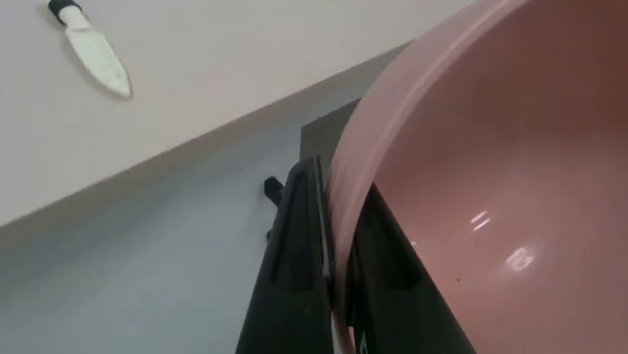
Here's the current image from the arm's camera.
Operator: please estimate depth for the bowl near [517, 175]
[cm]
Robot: 16.4 centimetres
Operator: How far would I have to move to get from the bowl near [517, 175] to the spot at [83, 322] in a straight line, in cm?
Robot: 31.8 centimetres
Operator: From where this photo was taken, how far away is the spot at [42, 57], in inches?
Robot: 10.6 inches
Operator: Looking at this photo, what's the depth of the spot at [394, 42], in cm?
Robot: 36.0 centimetres
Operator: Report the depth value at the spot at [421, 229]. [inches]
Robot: 6.2 inches
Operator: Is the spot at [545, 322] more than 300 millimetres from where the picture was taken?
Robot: nope
